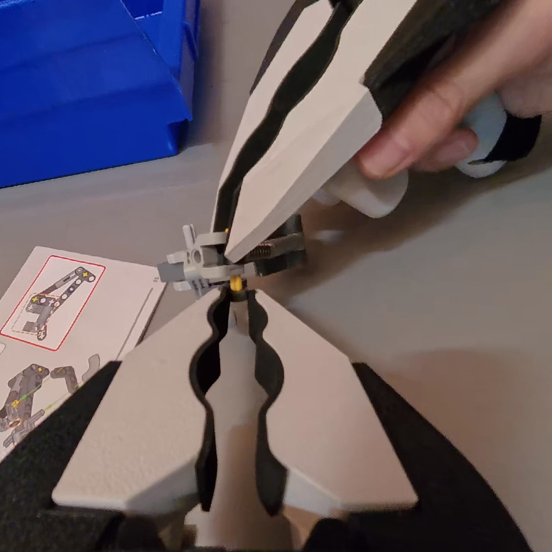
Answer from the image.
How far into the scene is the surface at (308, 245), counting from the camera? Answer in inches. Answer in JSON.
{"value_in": 8.3}
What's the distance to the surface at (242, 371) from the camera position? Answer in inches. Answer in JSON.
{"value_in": 6.9}
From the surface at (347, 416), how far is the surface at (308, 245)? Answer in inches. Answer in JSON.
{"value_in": 5.5}
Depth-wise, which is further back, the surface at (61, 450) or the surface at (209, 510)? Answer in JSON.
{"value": "surface at (209, 510)"}
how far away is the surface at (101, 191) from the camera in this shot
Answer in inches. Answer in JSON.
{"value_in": 10.0}
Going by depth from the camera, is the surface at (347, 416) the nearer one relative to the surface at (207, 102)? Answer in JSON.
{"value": true}
